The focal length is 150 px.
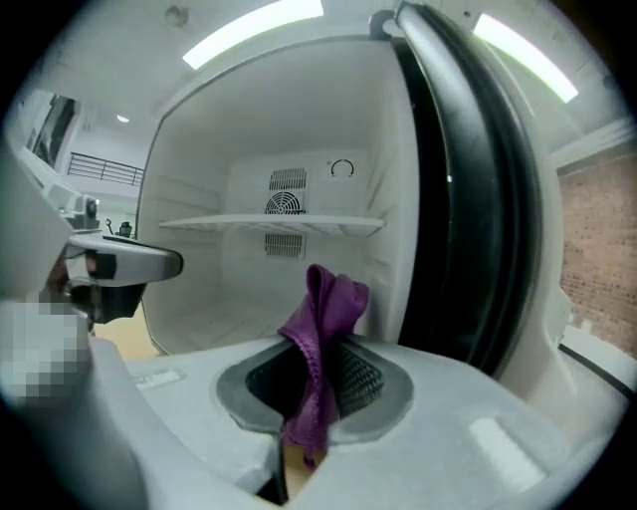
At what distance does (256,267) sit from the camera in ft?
1.012

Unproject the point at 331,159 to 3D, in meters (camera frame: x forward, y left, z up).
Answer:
(0.280, -0.025, 0.198)

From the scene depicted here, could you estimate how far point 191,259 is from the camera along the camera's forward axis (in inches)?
9.59

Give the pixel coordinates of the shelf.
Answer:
(270, 225)

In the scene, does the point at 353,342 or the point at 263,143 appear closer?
the point at 353,342

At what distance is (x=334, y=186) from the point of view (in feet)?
0.920

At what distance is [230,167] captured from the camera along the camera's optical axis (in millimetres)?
312

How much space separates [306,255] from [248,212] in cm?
17.1

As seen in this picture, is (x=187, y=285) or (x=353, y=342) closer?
(x=353, y=342)

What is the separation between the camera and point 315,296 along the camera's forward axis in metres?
0.101

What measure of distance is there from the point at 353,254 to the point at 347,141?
0.225 meters

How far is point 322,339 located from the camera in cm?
9.3

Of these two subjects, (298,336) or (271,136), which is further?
(271,136)

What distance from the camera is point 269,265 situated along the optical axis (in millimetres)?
302

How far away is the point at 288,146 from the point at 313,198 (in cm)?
13.8

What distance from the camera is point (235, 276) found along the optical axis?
31.9cm

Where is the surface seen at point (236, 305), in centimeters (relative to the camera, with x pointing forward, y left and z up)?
(31.6, 19.5, -11.6)

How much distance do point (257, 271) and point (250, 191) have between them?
7.28 inches
